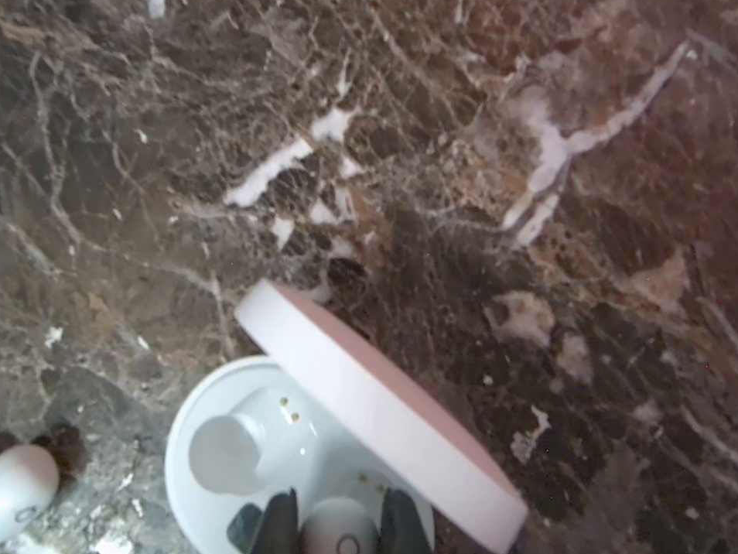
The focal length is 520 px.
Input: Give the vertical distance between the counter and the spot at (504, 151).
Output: 0 mm
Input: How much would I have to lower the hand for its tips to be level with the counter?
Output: 30 mm
